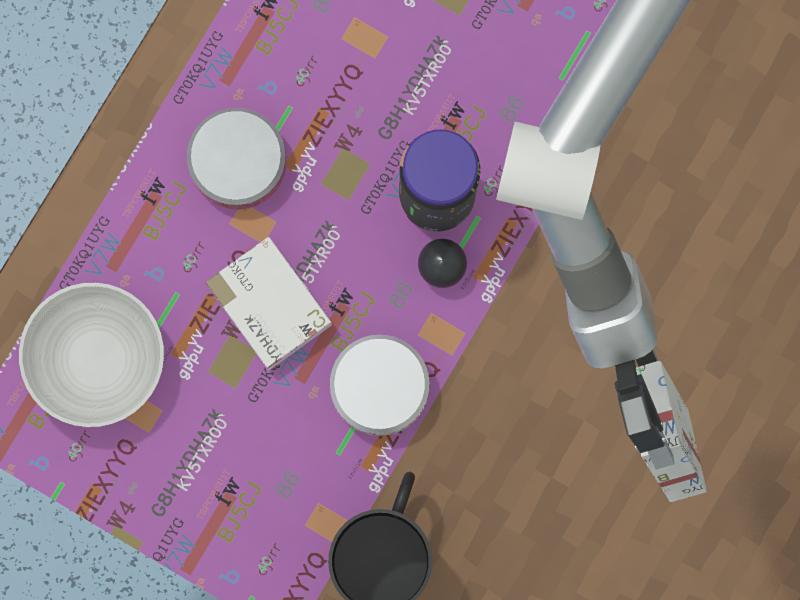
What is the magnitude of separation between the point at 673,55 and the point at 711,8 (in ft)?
0.18

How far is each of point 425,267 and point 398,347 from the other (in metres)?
0.07

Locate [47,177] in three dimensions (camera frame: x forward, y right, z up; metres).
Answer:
(2.987, -0.420, 0.146)

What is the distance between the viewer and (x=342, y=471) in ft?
7.09

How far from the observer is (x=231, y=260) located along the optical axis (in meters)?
2.18

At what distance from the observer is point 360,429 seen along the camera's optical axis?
7.003 ft

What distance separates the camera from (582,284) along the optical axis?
5.623 ft

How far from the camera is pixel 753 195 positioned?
2191 mm

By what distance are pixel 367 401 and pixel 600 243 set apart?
48.0 cm

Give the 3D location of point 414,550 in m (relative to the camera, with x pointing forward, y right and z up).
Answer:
(2.150, 0.012, -0.215)

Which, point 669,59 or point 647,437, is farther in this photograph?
point 669,59

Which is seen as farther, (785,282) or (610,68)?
(785,282)

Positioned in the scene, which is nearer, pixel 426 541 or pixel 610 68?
pixel 610 68

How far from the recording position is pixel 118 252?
2.18 m

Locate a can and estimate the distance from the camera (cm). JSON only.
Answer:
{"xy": [236, 158], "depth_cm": 215.7}

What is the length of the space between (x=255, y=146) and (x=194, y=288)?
0.14 metres

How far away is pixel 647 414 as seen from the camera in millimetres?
1721

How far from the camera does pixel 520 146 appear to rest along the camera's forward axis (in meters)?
1.65

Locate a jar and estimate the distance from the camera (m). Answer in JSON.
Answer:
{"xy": [438, 180], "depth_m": 2.037}
